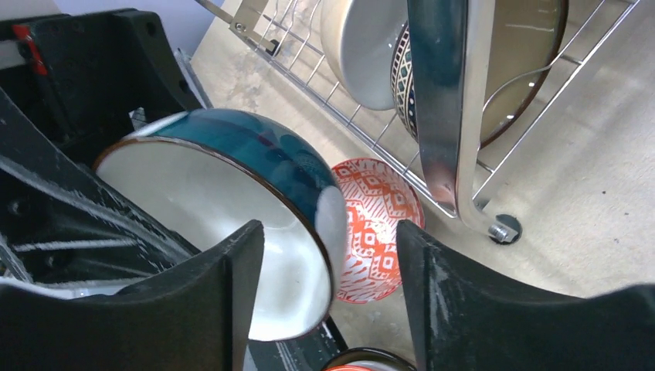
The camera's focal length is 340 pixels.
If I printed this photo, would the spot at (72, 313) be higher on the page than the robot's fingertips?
No.
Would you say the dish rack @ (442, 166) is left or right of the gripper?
Should be right.
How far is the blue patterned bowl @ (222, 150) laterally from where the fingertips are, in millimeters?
Estimate: 38 mm to the left.
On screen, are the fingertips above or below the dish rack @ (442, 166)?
The fingertips appear below the dish rack @ (442, 166) in the picture.
